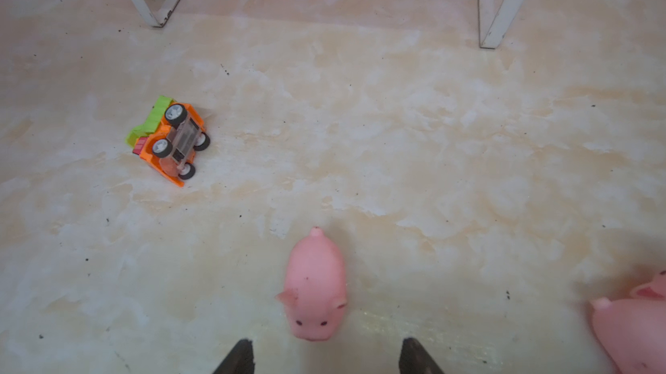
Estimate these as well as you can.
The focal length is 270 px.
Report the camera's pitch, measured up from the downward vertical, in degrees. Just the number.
27
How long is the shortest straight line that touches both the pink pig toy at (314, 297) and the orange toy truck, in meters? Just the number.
0.089
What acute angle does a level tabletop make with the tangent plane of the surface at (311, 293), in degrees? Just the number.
2
